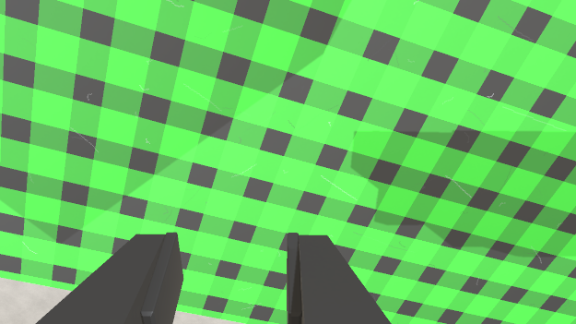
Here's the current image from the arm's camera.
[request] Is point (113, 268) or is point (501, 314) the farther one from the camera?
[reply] point (501, 314)
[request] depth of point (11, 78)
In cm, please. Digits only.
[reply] 13.6
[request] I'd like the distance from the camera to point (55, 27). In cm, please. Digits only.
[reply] 12.9
